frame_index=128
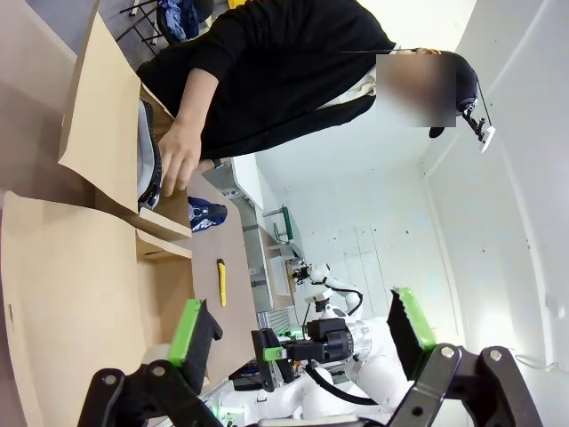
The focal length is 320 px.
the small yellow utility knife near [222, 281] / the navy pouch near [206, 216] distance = 0.2 m.
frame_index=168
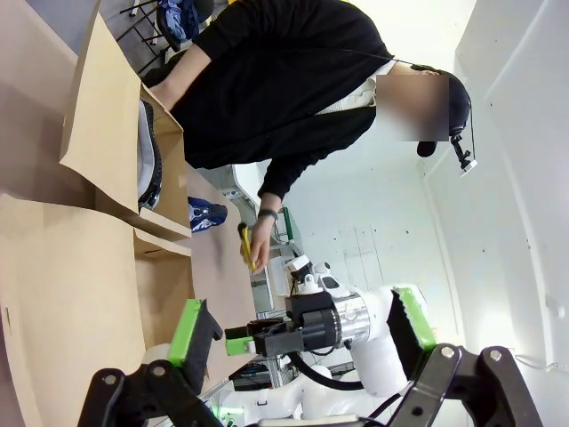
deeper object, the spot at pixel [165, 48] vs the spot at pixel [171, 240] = The spot at pixel [165, 48].
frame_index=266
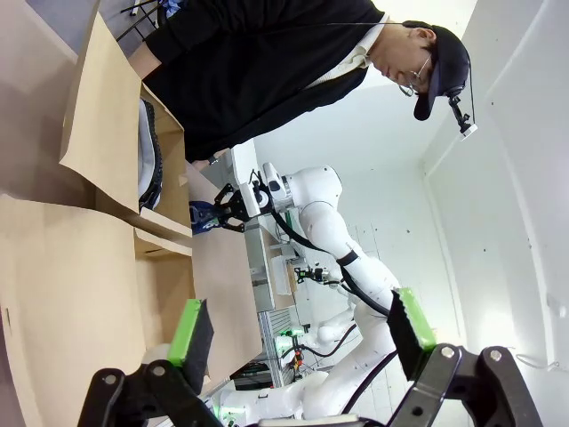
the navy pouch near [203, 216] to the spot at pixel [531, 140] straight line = 2.3 m.
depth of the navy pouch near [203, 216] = 0.7 m.
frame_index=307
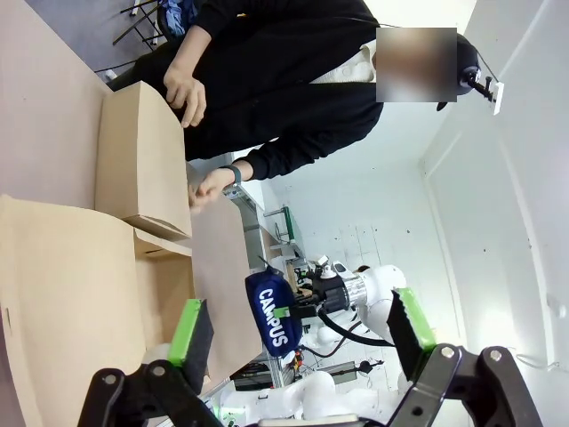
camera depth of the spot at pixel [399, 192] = 3.9 m.
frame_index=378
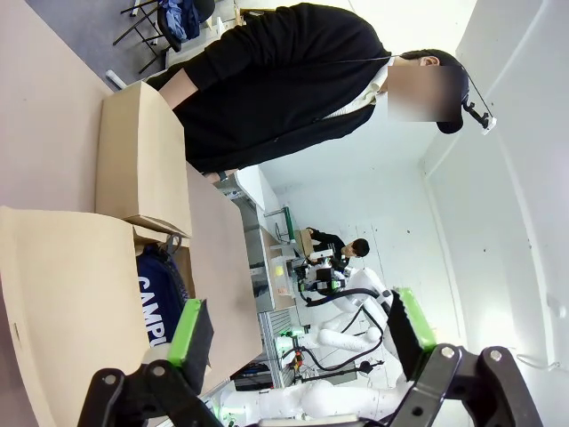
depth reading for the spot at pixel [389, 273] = 3.5 m.
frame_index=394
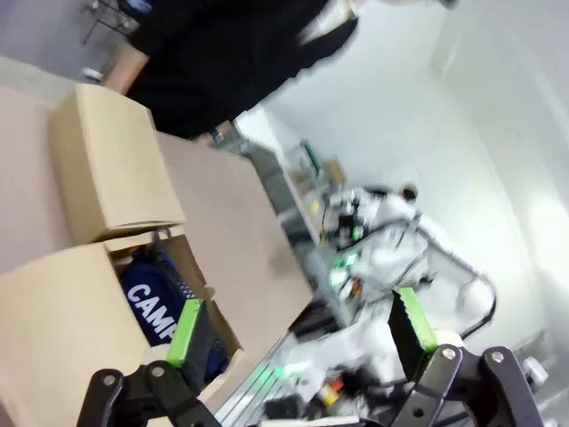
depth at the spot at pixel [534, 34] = 1.5 m.
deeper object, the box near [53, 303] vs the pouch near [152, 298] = The pouch.
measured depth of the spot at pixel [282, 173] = 2.1 m.
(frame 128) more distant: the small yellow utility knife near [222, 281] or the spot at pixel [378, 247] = The spot at pixel [378, 247].
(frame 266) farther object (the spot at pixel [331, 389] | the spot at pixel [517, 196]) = The spot at pixel [517, 196].
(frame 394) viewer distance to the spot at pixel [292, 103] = 3.5 m.
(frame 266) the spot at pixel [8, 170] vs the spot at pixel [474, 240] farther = The spot at pixel [474, 240].
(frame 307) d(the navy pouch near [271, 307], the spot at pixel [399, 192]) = 3.5 m.
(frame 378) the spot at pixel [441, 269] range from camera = 3.4 m.
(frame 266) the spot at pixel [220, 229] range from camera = 1.0 m.
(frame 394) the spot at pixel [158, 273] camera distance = 0.4 m.
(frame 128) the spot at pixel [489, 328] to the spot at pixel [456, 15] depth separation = 0.4 m.
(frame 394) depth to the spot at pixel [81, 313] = 0.3 m.
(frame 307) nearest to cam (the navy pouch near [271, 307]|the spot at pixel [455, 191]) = The navy pouch near [271, 307].
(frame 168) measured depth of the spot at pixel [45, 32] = 0.3 m.
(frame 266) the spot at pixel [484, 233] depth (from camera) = 2.6 m.
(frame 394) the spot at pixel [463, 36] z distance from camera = 2.4 m.
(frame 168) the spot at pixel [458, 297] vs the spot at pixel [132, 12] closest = The spot at pixel [132, 12].
